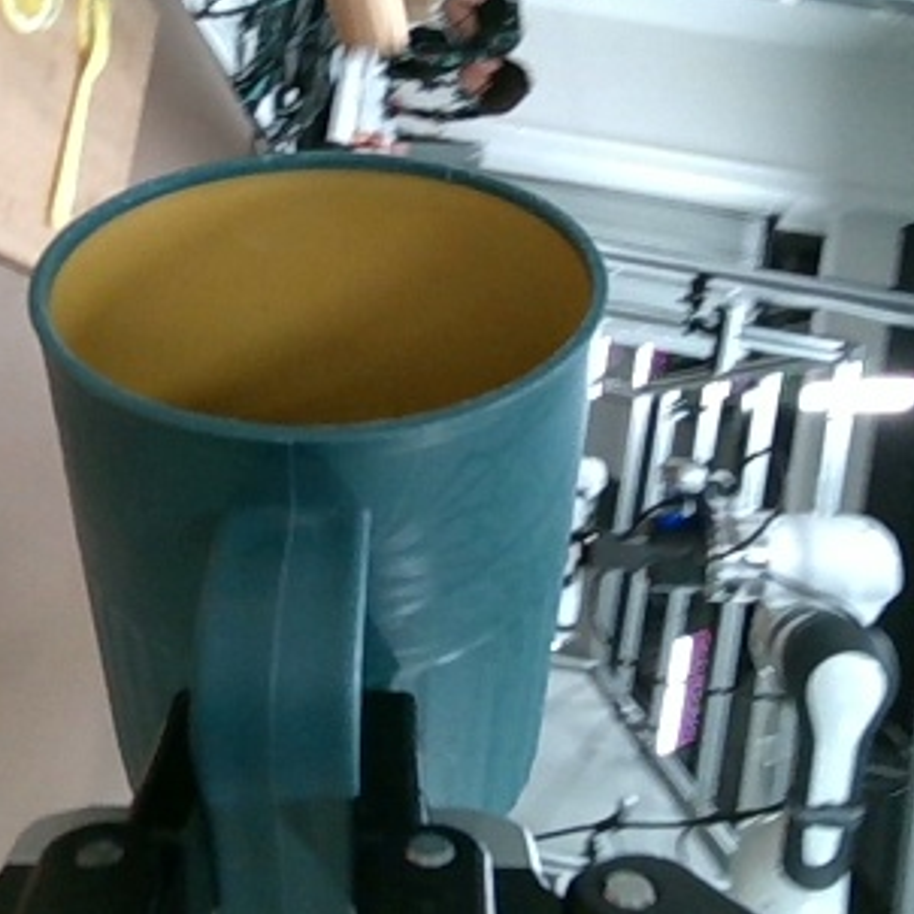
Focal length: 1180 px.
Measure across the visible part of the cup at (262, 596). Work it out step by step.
True size: about 6.6 cm
Endpoints: (97, 630), (566, 534)
Apparent size = sqrt((566 - 97)^2 + (630 - 534)^2) = 479 px
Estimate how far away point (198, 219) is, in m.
0.184
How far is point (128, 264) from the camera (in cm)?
17.5
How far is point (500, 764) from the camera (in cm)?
16.8
